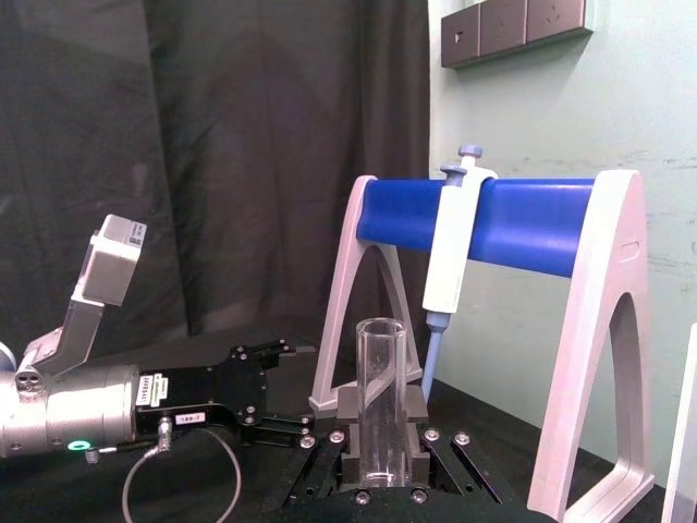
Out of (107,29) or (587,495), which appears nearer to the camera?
(587,495)

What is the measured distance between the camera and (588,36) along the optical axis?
63.7 centimetres

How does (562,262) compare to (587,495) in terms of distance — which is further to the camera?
(587,495)

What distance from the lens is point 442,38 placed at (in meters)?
0.804

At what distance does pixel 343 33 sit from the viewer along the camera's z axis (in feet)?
2.563

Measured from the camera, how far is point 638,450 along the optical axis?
0.360m

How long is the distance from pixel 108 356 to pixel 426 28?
0.824 meters

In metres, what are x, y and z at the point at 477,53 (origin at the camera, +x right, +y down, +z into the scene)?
(0.229, -0.368, 0.751)

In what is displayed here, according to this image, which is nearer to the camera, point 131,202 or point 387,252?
point 387,252

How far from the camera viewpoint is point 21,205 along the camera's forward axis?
1.938 feet

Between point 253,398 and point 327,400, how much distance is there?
20.4cm

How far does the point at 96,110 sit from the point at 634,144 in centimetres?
77.5

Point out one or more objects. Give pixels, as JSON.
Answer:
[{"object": "test tube", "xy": [379, 381]}]

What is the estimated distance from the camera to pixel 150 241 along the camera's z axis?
0.692 metres

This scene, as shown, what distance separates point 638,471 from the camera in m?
0.367

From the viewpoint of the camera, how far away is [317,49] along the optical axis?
0.768m

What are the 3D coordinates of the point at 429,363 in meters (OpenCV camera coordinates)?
(0.070, 0.087, 0.369)

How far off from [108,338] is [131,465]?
332mm
